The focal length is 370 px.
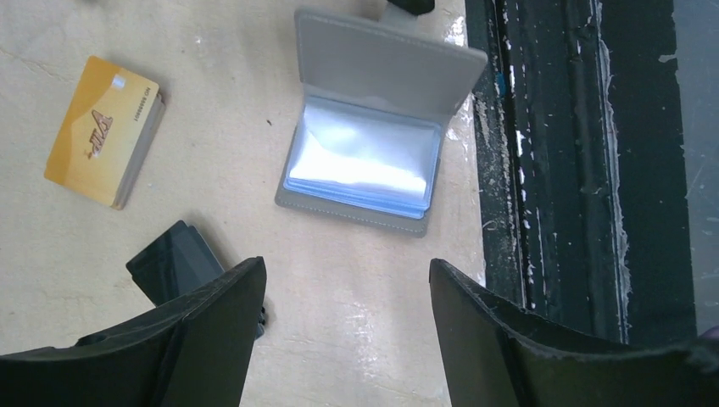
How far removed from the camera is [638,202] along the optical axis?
0.249 m

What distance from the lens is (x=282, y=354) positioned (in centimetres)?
26.8

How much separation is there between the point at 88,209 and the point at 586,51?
376 millimetres

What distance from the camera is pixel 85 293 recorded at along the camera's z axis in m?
0.270

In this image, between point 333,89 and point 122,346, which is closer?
point 122,346

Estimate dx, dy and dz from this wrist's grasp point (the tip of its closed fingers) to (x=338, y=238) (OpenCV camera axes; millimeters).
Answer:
(-11, -1, 116)

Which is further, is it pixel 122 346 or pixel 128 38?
pixel 128 38

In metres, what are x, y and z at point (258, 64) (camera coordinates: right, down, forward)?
(-0.077, -0.103, 0.262)

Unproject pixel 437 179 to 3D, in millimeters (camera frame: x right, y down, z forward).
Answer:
(52, -20, 262)

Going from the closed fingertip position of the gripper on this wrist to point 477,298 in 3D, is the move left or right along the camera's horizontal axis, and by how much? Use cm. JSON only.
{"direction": "right", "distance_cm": 3.8}

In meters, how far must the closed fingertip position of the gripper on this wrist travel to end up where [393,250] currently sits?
0.119

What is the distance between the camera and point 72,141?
0.253m

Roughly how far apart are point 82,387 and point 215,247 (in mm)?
227

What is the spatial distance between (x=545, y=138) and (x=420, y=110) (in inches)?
3.58

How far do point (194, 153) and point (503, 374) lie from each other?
10.11 inches

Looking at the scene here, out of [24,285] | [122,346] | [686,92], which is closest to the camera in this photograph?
[122,346]

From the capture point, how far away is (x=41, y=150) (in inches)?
10.55

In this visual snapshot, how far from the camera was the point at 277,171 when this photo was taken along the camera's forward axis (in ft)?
0.866

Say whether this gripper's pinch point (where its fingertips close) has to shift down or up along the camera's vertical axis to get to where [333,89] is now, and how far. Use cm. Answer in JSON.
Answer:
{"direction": "up", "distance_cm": 10.4}

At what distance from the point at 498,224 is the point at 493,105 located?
3.33 inches

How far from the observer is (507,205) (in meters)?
0.260

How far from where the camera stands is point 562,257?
25.7cm

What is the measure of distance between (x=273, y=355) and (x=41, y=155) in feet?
0.748

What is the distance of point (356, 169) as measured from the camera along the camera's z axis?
261 mm

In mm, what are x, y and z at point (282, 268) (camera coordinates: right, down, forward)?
(-60, 45, 266)

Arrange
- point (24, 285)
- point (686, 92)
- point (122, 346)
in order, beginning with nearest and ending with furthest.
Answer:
point (122, 346) → point (686, 92) → point (24, 285)
